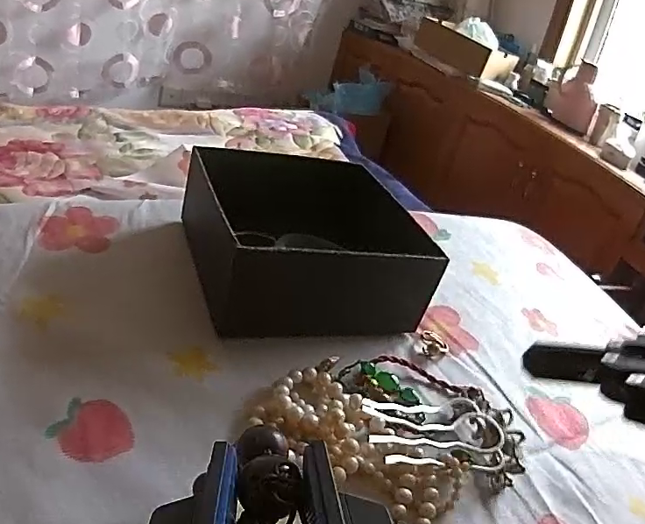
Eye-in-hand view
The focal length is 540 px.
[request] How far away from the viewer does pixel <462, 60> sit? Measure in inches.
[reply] That's 70.7 in.
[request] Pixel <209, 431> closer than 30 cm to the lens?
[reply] yes
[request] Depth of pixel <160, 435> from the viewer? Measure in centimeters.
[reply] Roughly 21.4 cm.
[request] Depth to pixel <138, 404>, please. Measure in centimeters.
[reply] Pixel <138, 404> sits about 22.4 cm away.
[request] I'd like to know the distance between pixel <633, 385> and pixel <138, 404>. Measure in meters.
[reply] It's about 0.210 m.
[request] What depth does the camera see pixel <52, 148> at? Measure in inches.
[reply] 40.5 in from the camera.
